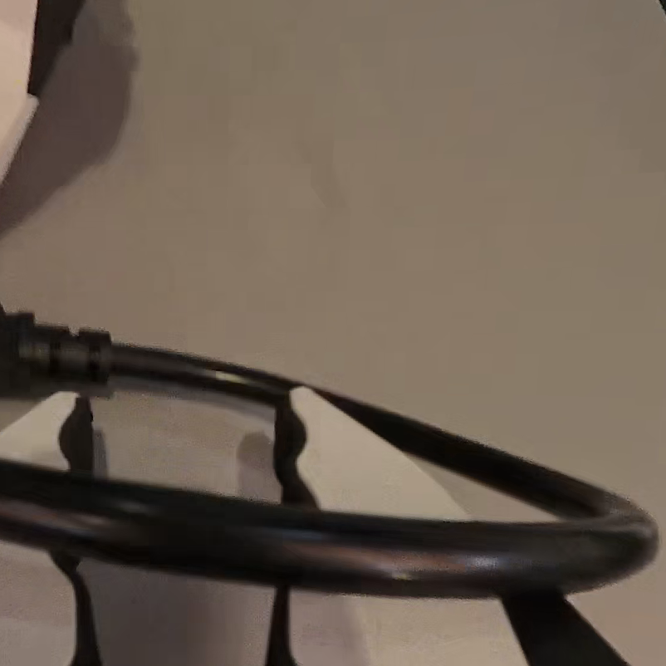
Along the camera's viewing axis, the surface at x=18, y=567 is seventy-six millimetres out.
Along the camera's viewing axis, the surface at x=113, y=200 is two hundred twelve millimetres out.
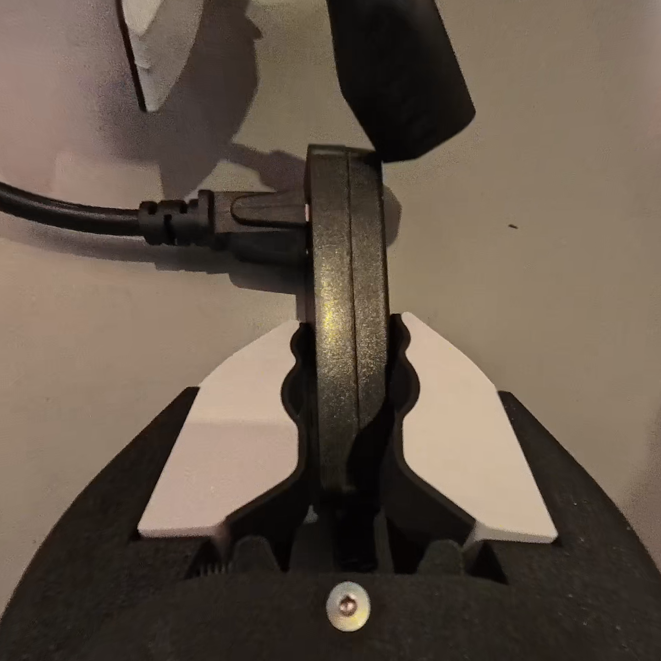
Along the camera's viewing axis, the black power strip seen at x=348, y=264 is one hundred eighteen millimetres out.
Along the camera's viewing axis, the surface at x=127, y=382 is one hundred thirty-seven millimetres out.
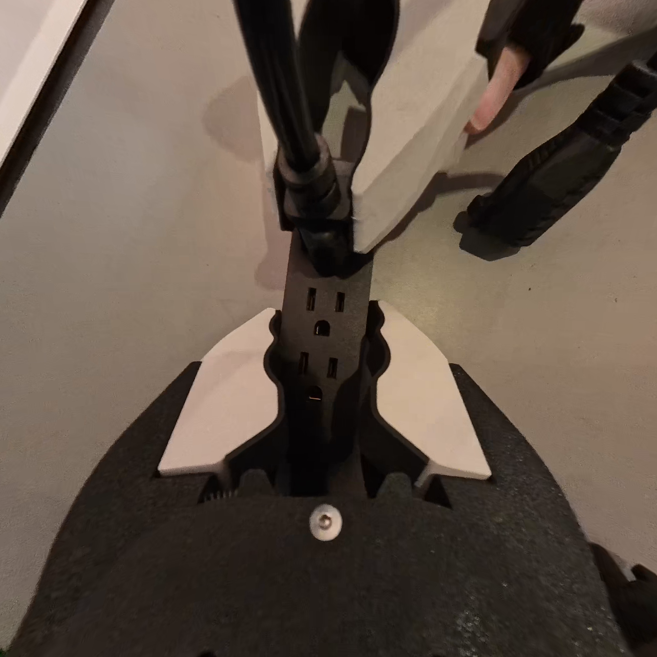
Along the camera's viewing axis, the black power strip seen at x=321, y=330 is one hundred twenty-three millimetres out.
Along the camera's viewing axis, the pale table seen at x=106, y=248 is one hundred fifty-six millimetres out.
